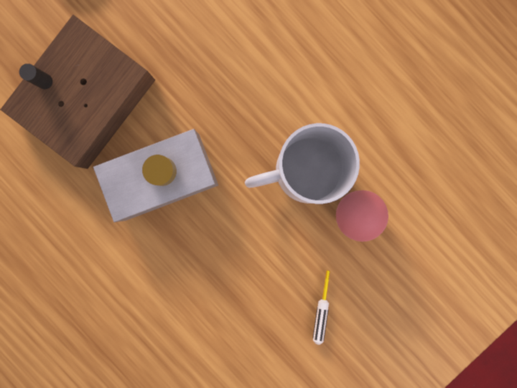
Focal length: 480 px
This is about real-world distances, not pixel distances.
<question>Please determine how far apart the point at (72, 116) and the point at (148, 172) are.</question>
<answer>111 millimeters</answer>
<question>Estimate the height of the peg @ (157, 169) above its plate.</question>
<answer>22 millimeters</answer>
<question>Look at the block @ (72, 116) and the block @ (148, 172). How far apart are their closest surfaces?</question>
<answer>18 millimeters</answer>
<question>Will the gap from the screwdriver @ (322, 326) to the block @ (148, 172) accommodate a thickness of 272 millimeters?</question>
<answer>nope</answer>
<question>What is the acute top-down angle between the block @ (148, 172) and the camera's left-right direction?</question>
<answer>21°</answer>
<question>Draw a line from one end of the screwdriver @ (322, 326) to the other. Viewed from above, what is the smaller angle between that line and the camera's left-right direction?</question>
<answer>82°</answer>
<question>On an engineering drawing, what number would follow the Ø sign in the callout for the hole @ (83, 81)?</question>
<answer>8 millimeters</answer>
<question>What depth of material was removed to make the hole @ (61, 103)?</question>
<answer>4 millimeters</answer>
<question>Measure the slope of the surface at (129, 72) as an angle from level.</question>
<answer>0°</answer>
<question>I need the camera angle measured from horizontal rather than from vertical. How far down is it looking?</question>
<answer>89°</answer>
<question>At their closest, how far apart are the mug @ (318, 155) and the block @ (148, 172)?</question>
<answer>33 millimeters</answer>
